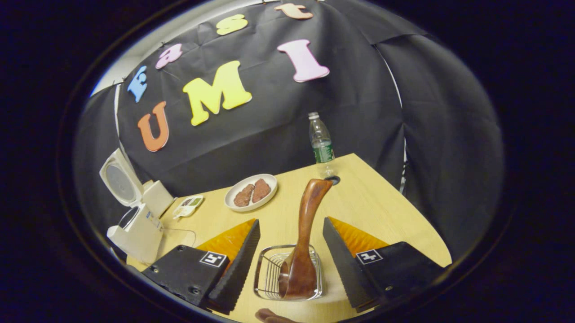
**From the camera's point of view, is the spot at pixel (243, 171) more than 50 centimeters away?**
Yes.

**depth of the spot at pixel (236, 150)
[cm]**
65.9 centimeters.

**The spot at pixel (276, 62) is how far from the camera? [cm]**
49.8 centimeters.

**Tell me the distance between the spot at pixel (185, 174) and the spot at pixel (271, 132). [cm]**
58.4 centimeters.

